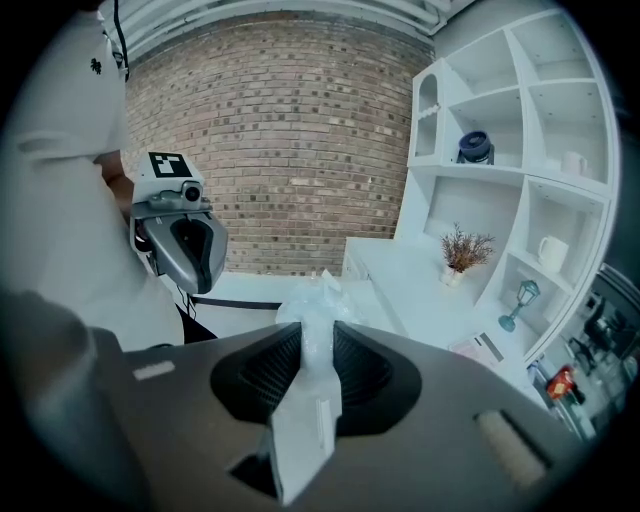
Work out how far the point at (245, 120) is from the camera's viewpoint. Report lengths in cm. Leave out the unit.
73.2
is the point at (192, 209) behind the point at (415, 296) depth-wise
no
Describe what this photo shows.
A gripper in the foreground holds something pale and translucent between its dark ribbed jaws, while a person in a light top stands on the left beside another gripper-like device with a black and white marker. Behind them is a brick wall, and on the right is a white shelf unit with mugs, a small lantern and a dried plant in a pot. The view is curved and dark at the corners, like a fisheye lens.
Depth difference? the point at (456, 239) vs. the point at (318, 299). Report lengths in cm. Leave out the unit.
41.5
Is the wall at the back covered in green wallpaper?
No, it's brick.
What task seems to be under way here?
Someone seems to be using a gripper to pick up or carry a pale, translucent item that looks like a plastic bag.
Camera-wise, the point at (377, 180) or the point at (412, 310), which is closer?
point at (412, 310)
